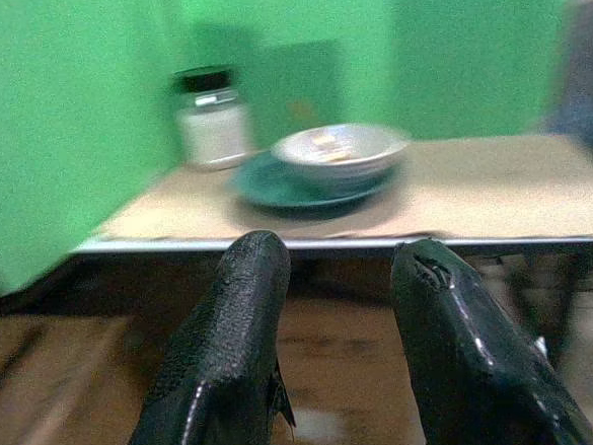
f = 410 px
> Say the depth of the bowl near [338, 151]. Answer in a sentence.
The distance between the lens and the bowl near [338, 151] is 56.0 centimeters.
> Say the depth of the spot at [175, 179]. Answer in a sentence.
The distance between the lens and the spot at [175, 179] is 65.0 centimeters.
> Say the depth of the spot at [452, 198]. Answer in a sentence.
The distance between the lens and the spot at [452, 198] is 48.3 centimeters.
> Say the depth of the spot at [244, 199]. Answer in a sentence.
The distance between the lens and the spot at [244, 199] is 55.3 centimeters.
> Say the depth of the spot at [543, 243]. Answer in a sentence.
The distance between the lens and the spot at [543, 243] is 39.0 centimeters.
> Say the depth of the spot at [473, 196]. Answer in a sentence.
The distance between the lens and the spot at [473, 196] is 48.3 centimeters.
